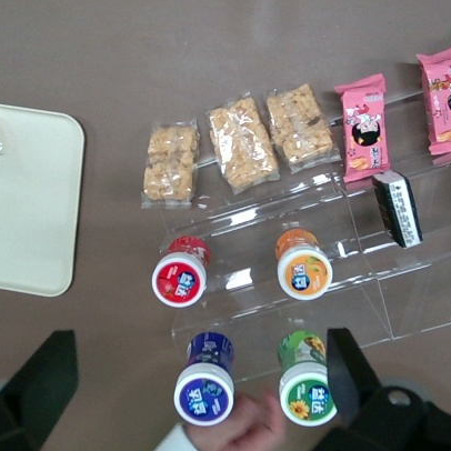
Query: sideways move needed to align with the green gum at (307, 384) in cm? Answer in JSON. Positive means right.
Result: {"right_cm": 7.6}
Query: Looking down the gripper's axis, how far ahead of the tips is the green gum at (307, 384) in cm? Answer in JSON.
Result: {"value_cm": 21.0}
